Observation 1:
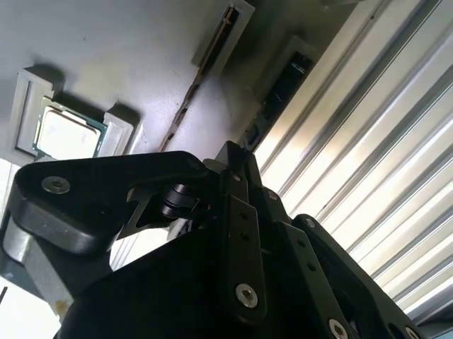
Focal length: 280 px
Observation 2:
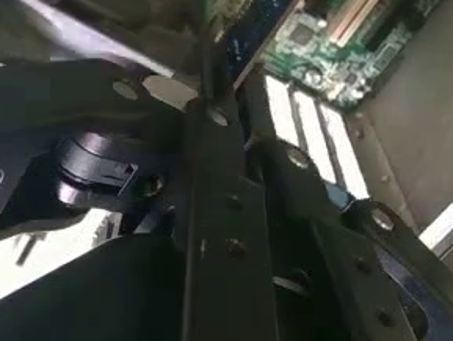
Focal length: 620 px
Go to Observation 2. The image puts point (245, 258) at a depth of 3.3 inches.
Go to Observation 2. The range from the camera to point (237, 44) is 5.9 inches.
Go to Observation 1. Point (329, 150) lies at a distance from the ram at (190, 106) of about 3.7 inches.
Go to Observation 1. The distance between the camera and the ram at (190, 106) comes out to 6.5 inches.
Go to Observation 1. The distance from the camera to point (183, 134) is 6.8 inches.
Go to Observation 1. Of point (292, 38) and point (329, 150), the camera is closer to point (292, 38).
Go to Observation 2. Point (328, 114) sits 14.7 inches from the camera.
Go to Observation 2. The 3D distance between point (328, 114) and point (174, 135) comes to 10.6 inches.
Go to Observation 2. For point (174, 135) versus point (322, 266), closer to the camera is point (322, 266).
